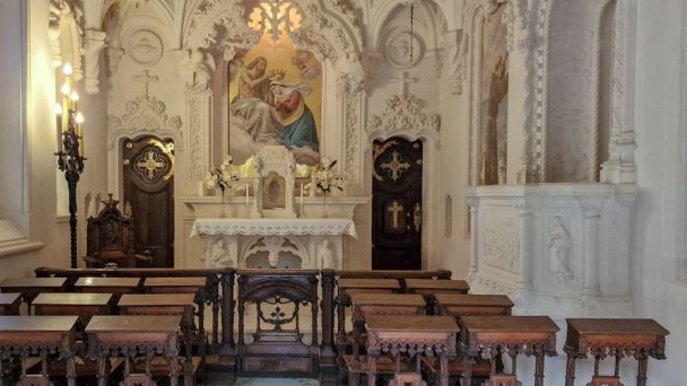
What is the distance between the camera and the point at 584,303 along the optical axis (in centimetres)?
540

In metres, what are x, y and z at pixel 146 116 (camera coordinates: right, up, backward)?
(-3.85, 1.49, -12.35)

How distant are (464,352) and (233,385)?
3.09 meters

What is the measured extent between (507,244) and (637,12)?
2.18 metres

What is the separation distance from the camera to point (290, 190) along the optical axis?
11.6 metres

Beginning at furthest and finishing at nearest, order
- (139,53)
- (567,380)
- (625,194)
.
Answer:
1. (139,53)
2. (625,194)
3. (567,380)

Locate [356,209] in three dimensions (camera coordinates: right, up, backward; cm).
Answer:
(24, -32, -1249)

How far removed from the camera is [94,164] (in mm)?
11662

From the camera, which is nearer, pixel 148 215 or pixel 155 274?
pixel 155 274

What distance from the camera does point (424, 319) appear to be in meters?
4.16

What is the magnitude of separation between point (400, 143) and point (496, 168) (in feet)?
14.0

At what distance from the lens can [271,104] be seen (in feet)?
42.1

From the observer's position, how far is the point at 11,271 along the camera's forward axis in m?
6.79

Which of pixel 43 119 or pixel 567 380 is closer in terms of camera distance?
pixel 567 380

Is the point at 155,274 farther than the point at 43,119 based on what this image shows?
No

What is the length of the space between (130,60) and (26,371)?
8948 mm

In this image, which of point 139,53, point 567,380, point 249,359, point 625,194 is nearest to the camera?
point 567,380

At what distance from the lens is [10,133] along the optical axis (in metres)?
7.47

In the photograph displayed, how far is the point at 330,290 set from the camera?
679 centimetres

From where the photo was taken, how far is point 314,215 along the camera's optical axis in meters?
12.0

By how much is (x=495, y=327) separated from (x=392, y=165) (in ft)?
30.6

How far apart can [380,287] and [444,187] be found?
6.62 m

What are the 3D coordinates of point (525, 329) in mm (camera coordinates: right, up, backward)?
(1108, -835, -4019)
